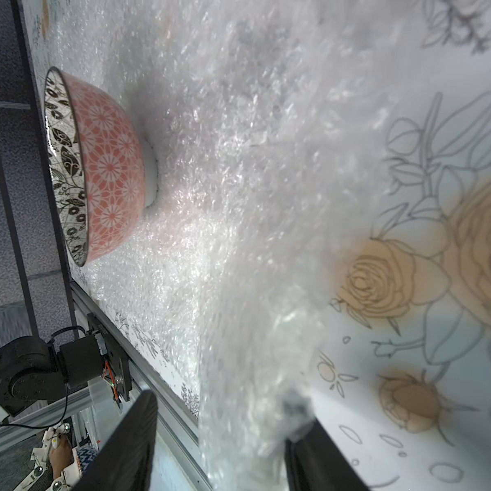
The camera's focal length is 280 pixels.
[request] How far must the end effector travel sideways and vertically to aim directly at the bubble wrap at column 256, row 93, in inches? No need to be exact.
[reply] 1in to the right, 4in up
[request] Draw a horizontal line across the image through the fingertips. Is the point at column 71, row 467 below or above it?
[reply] below
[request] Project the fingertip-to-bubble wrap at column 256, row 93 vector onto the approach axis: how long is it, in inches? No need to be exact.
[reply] 3in
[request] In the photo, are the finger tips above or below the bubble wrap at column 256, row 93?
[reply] below
